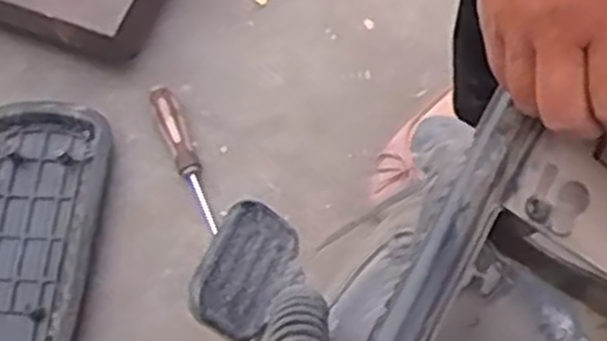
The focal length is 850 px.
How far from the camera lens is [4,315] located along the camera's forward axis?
35.94 inches

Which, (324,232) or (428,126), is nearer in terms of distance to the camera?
(428,126)

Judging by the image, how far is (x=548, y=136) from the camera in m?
0.423

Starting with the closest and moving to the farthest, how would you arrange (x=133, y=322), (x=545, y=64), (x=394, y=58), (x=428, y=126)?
(x=545, y=64) → (x=428, y=126) → (x=133, y=322) → (x=394, y=58)

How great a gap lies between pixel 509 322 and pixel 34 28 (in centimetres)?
74.5

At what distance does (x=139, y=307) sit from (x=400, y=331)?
0.589 metres

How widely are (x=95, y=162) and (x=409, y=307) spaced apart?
25.55 inches

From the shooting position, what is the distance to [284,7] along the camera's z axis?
3.546 feet

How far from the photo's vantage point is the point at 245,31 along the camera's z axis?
107.1 cm

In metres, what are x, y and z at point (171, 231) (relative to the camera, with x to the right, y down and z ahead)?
(-0.148, 0.068, 0.966)

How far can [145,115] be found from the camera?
40.16 inches

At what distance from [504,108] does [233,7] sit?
0.707m

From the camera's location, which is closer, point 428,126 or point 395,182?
point 428,126

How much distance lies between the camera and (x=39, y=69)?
107.9cm

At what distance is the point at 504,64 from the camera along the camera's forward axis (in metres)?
0.382

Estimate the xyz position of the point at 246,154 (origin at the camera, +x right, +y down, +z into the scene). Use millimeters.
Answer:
(-66, -18, 1002)

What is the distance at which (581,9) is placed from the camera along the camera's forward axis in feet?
1.140

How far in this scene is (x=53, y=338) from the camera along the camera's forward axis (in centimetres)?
89.5

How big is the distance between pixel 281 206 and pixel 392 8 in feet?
0.987

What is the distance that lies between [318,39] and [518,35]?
71.0 centimetres

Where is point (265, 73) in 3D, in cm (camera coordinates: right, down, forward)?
(-4.6, -11.8, 104.3)

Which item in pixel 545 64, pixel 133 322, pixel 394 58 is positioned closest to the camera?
pixel 545 64

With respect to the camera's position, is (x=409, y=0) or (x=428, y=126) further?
(x=409, y=0)
